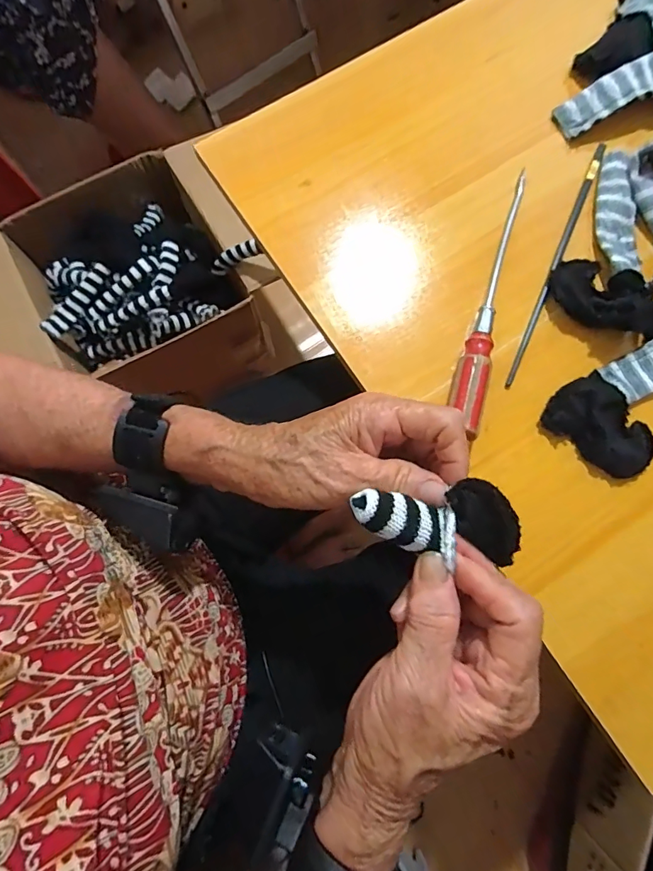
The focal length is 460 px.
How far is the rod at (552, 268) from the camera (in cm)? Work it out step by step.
Edge pixels: (603, 143), (506, 390)
Physical size across the view: about 21.6 cm
Size in the image = sqrt((603 - 506)^2 + (390 - 143)^2) = 265 px
Depth = focal length * physical size / size in the image = 460 * 21.6 / 265 = 37.5 cm
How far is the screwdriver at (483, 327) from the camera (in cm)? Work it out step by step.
Edge pixels: (521, 171), (469, 439)
Physical size across the view: about 21.2 cm
Size in the image = sqrt((521 - 469)^2 + (439 - 171)^2) = 273 px
Depth = focal length * physical size / size in the image = 460 * 21.2 / 273 = 35.7 cm
